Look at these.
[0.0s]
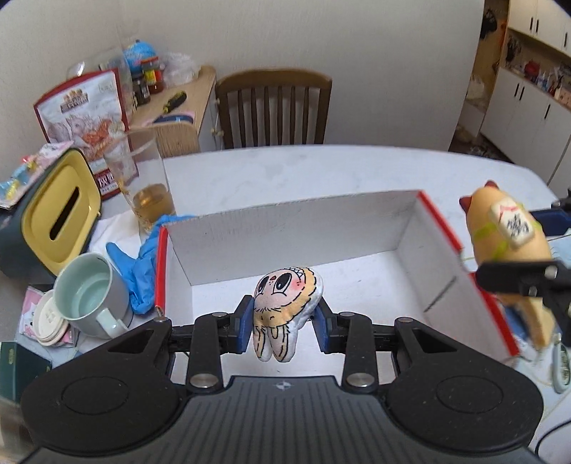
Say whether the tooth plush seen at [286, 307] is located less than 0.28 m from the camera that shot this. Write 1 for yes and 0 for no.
1
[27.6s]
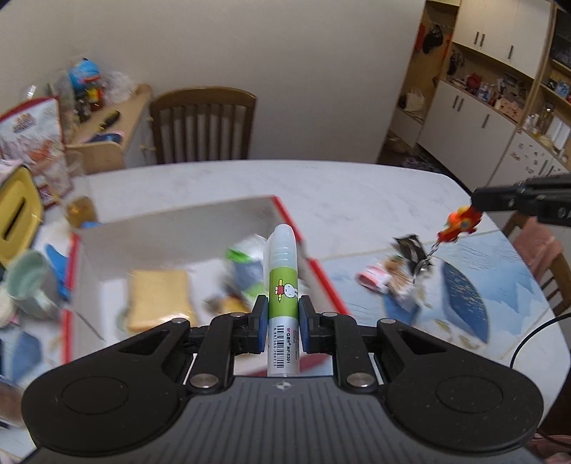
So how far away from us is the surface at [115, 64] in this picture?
Estimated at 0.766 m.
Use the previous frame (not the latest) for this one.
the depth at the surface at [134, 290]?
Approximately 0.281 m.
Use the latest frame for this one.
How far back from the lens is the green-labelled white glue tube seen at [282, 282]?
Estimated at 0.154 m.
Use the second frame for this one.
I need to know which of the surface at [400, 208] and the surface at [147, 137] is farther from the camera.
The surface at [147, 137] is deeper.
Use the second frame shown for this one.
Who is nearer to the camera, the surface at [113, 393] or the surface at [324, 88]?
That would be the surface at [113, 393].
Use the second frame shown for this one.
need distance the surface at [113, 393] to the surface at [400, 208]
Roughly 0.637 m in a straight line.
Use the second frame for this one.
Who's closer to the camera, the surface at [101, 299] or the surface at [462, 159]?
I'd say the surface at [101, 299].
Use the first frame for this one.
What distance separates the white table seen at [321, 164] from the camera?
I'd estimate 0.486 m.
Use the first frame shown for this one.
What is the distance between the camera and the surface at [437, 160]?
Depth: 0.523 m.
